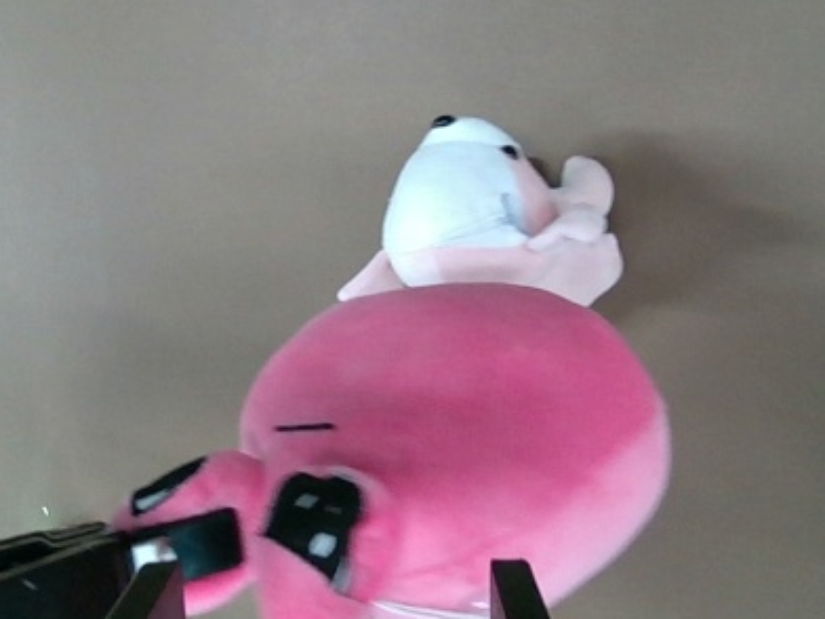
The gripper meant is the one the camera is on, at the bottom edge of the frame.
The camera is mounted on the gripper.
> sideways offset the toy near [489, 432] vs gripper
In the left-right direction, the toy near [489, 432] is displaced from the claw by 40 mm to the right.
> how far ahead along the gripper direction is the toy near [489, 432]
Along the gripper's pointing direction, the toy near [489, 432] lies ahead of the fingertips by 65 mm.
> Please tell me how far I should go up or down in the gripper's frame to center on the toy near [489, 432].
In the gripper frame, the toy near [489, 432]'s up/down displacement from the approach line is 15 mm up.
